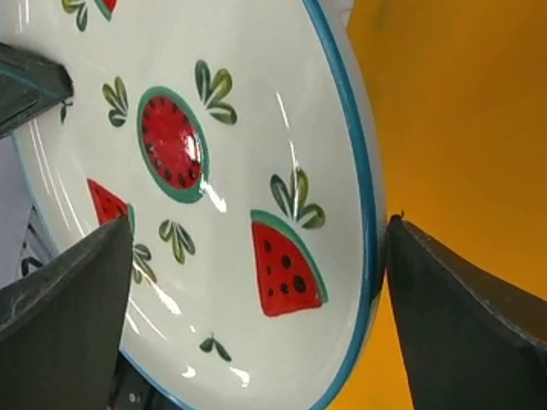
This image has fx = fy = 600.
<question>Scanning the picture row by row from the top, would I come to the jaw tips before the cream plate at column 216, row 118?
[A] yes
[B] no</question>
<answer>B</answer>
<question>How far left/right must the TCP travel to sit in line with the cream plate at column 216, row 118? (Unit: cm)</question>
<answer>left by 1.3 centimeters</answer>
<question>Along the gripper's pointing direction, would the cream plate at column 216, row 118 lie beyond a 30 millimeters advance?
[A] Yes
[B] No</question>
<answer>A</answer>
